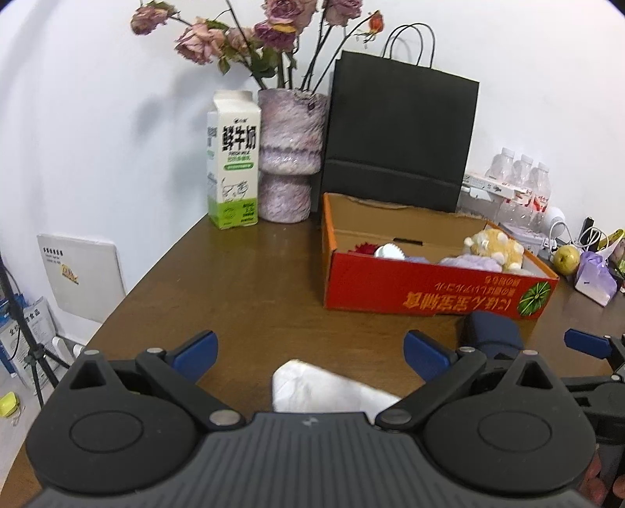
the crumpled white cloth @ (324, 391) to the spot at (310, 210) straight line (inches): 16.2
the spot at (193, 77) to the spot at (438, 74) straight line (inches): 19.5
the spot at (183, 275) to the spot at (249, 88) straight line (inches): 16.3
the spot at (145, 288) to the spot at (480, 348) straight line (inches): 14.6
